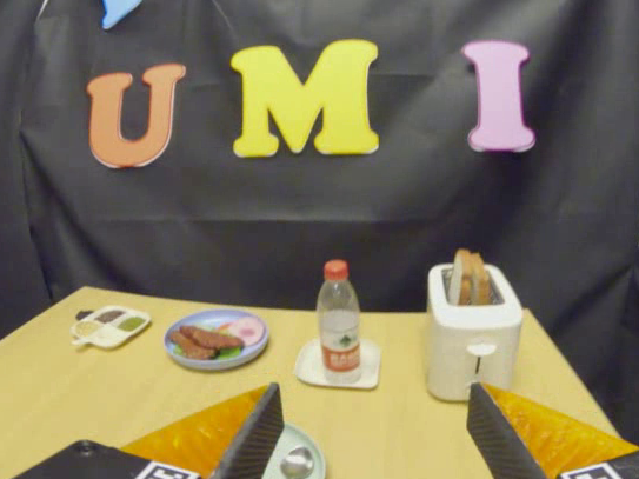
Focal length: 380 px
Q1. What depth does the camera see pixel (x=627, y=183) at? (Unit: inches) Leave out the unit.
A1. 27

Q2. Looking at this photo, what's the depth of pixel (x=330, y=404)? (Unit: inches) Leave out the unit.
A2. 21

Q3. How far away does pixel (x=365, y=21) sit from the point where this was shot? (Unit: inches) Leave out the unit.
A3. 30

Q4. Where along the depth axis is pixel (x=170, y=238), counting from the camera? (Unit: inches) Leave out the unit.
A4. 37

